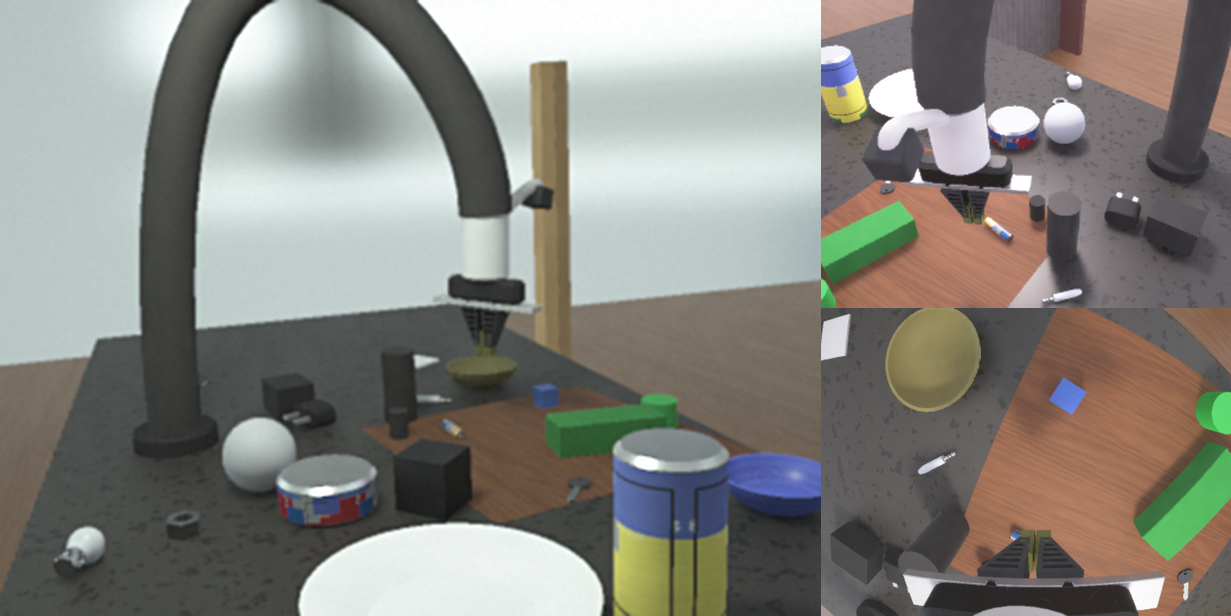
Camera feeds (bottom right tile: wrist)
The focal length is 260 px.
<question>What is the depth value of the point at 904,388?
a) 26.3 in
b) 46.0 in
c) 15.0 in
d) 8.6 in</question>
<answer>d) 8.6 in</answer>
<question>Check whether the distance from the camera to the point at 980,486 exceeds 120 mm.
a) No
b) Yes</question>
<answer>b) Yes</answer>
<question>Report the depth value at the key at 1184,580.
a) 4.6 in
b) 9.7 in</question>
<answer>b) 9.7 in</answer>
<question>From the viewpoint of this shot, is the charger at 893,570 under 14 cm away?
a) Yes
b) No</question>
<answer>b) No</answer>
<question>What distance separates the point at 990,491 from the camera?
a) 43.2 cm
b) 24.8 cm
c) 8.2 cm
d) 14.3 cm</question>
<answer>b) 24.8 cm</answer>
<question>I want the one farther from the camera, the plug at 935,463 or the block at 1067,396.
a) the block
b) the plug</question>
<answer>b) the plug</answer>
